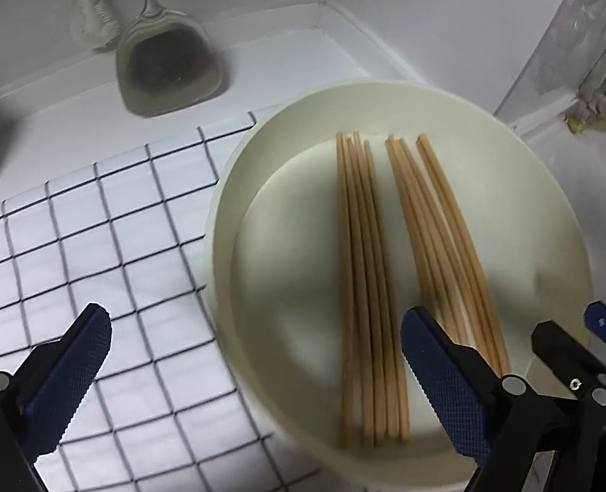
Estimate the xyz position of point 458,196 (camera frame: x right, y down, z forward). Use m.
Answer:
(0.136, -0.039, 0.294)

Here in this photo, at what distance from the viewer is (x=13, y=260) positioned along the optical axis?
0.226m

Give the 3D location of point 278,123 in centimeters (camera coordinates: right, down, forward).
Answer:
(-1.6, -8.2, 23.5)

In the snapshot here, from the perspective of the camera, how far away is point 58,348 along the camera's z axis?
0.076 meters

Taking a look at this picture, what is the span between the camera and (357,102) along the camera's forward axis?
269 mm

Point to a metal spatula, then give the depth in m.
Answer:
(168,65), 0.264 m

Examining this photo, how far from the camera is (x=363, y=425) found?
0.208 m

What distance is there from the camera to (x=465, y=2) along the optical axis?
23.7cm

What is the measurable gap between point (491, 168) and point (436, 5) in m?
0.158

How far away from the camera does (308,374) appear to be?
0.220 m

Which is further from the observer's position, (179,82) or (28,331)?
(179,82)

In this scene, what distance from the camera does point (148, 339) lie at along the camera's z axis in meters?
0.231

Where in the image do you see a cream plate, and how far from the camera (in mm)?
(292, 260), 248 mm

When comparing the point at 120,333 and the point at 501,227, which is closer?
the point at 120,333

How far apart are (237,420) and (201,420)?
0.93 inches

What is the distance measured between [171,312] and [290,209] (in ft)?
0.373

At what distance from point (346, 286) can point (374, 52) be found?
266mm

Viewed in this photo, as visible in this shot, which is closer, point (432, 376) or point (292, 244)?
point (432, 376)

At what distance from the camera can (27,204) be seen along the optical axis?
235 mm

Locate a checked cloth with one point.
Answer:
(20, 260)
